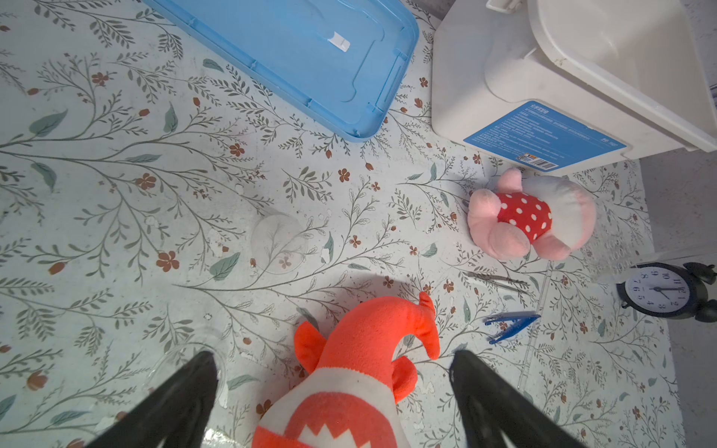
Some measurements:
- how far the spot at pixel (x=570, y=132) from the spot at pixel (x=253, y=355)
A) 268 mm
B) 456 mm
- B
- how far the spot at pixel (x=470, y=429) from the spot at pixel (x=380, y=329)
A) 939 mm
B) 282 mm
C) 515 mm
D) 155 mm
- D
- how far the spot at pixel (x=362, y=207) from the spot at pixel (x=269, y=314)
A) 321 mm
B) 157 mm
C) 225 mm
- B
- Estimate depth: the spot at pixel (x=277, y=163).
A) 146 mm
B) 206 mm
C) 416 mm
D) 293 mm
- D
- What's the camera depth reading for the spot at pixel (x=269, y=314)?
A) 260 mm
B) 460 mm
- A
- Now determine: the spot at pixel (x=570, y=132) or the spot at pixel (x=380, y=329), which is farther from the camera?
A) the spot at pixel (x=570, y=132)
B) the spot at pixel (x=380, y=329)
- A
- What's the camera's distance to the spot at pixel (x=362, y=207)?
A) 149 mm
B) 319 mm
C) 69 mm
- B
- How far away does the spot at pixel (x=470, y=429) sit from the point where this was shot?
A) 48 mm
B) 27 mm
C) 85 mm
- C
